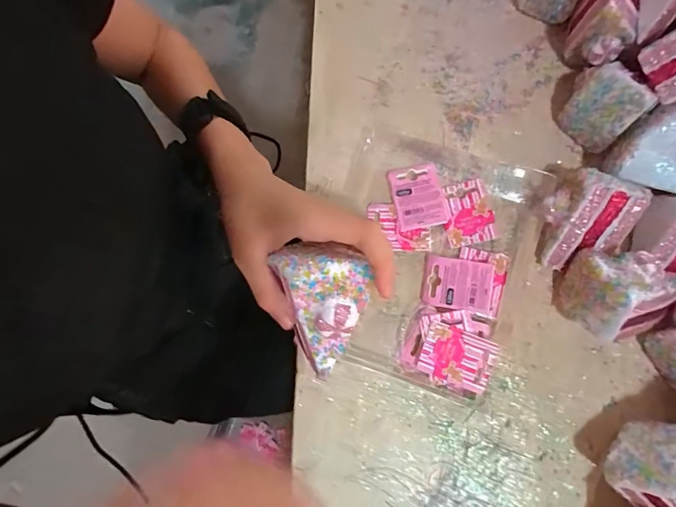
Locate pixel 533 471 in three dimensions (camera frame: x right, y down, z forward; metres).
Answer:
(0.164, 0.183, 0.345)

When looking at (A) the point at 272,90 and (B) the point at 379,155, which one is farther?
(A) the point at 272,90

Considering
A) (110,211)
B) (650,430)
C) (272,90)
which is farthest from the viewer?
(272,90)

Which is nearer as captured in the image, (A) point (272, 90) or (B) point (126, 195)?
(B) point (126, 195)

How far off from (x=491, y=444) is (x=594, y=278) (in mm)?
163

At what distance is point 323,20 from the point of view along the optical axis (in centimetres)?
44.6

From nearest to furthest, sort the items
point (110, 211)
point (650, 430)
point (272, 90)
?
1. point (650, 430)
2. point (110, 211)
3. point (272, 90)

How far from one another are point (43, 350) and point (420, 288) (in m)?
0.324

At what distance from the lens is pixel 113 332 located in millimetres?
367

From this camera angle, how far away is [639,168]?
334 millimetres

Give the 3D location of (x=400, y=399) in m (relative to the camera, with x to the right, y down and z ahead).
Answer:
(0.056, 0.130, 0.367)

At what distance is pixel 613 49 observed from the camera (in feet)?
1.170

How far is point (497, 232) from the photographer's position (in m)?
0.377

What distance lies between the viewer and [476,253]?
377 millimetres

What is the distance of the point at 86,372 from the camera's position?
1.136ft

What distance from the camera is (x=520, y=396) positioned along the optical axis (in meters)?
0.358

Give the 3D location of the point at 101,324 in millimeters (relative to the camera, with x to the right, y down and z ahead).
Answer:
(-210, 63, 365)

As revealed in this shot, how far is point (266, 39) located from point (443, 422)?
3.848ft

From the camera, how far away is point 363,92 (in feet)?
1.382

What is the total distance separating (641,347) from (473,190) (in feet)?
0.642

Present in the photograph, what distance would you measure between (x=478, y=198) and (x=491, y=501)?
10.30 inches

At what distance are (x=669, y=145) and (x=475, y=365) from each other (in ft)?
0.756

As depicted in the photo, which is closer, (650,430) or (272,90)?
(650,430)
